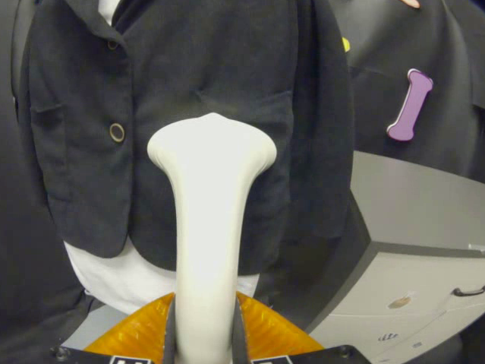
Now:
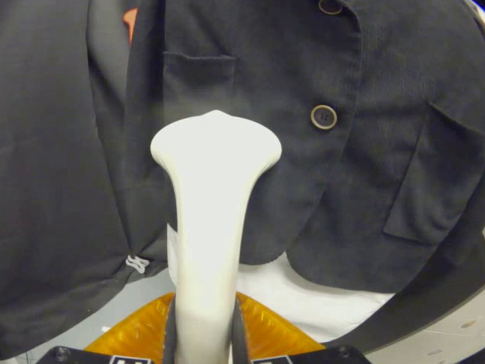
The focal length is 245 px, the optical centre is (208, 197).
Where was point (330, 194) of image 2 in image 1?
[143, 190]
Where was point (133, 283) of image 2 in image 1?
[95, 310]
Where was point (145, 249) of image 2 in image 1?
hidden
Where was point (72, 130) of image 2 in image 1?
[9, 172]
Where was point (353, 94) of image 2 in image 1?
[129, 109]
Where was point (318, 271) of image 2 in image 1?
[164, 258]
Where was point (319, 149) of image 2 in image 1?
[120, 157]
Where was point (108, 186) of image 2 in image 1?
[50, 220]
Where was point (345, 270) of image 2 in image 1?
hidden
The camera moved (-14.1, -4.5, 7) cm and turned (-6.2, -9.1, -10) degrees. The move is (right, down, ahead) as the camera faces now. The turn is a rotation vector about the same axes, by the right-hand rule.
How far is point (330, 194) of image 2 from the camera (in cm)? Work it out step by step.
Match in image 1: (143, 190)
Lens distortion: too large to triangulate
Estimated depth ≈ 21.1 cm
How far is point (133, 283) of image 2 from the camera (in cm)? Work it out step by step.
Match in image 1: (95, 310)
Lens distortion: too large to triangulate
Estimated depth ≈ 135.2 cm
